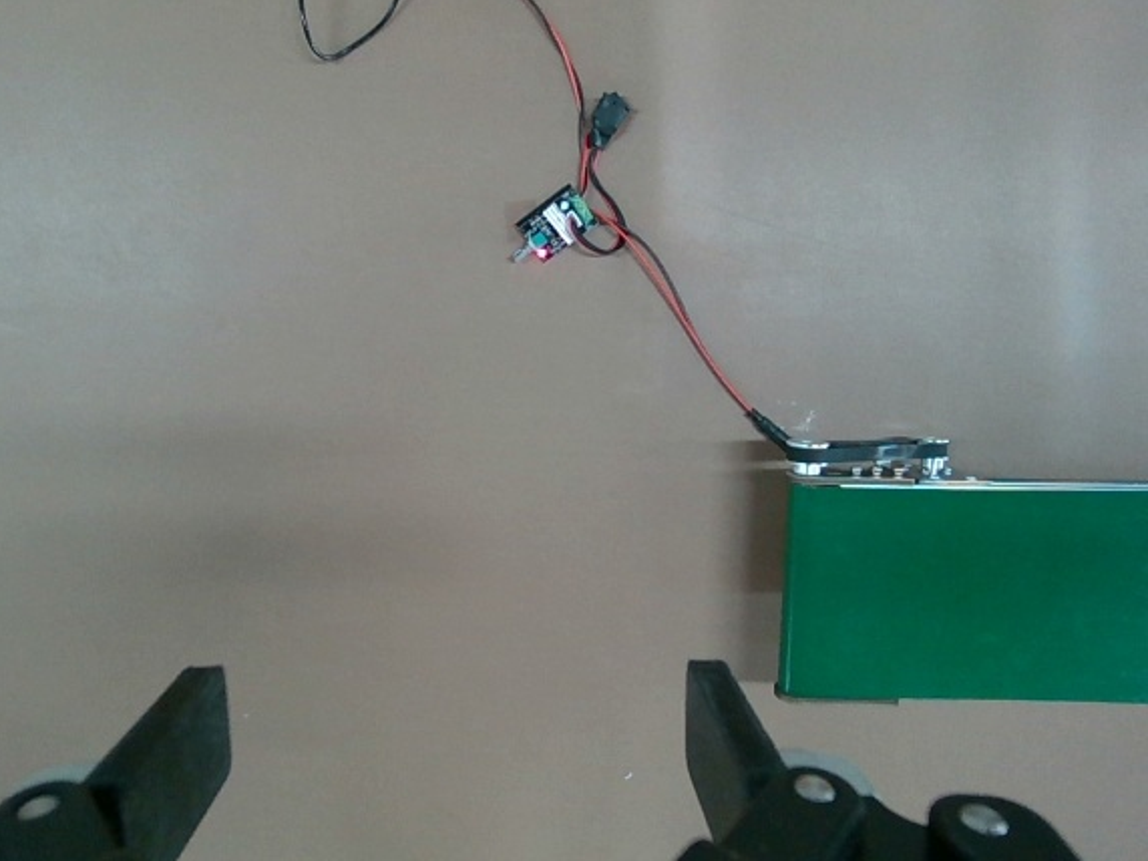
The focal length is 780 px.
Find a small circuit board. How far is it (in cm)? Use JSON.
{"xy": [547, 232], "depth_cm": 56.3}
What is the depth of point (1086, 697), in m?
0.525
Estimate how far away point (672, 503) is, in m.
0.590
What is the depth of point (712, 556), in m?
0.594
